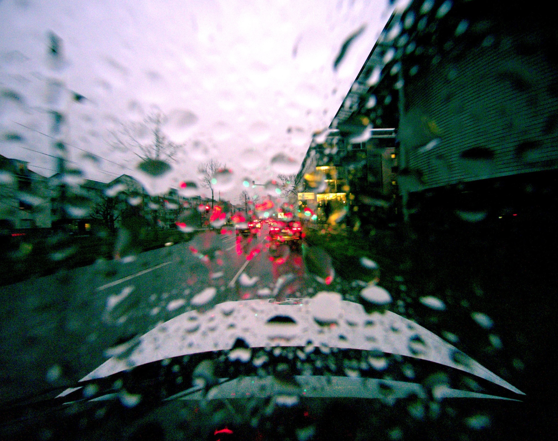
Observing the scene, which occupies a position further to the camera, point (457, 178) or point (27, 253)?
point (457, 178)

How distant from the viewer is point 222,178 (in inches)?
1114

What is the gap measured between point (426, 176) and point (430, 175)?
19.0 inches

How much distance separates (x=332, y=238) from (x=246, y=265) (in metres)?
7.08

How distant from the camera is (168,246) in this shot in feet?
43.4

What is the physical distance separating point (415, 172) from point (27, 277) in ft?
85.8

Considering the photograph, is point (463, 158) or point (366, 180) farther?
point (366, 180)

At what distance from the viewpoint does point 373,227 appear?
2363cm

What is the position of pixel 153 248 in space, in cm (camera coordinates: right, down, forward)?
(-726, 162, 1175)

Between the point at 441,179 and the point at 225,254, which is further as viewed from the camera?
the point at 441,179

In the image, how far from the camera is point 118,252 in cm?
969

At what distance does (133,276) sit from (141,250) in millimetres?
5868

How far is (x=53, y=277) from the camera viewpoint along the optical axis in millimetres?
6082

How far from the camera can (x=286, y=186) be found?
82.1ft

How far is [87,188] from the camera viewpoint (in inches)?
2115

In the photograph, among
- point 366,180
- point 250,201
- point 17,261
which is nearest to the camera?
point 17,261

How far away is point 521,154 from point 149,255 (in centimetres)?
2189

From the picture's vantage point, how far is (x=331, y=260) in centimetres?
731

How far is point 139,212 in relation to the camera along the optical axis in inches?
2614

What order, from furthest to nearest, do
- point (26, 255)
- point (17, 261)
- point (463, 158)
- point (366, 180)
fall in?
point (366, 180) → point (463, 158) → point (26, 255) → point (17, 261)

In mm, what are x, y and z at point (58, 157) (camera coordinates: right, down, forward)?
(-8412, -2273, 7839)

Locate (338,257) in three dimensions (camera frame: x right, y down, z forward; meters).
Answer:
(1.92, 1.31, 7.16)

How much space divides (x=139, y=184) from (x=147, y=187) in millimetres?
3638
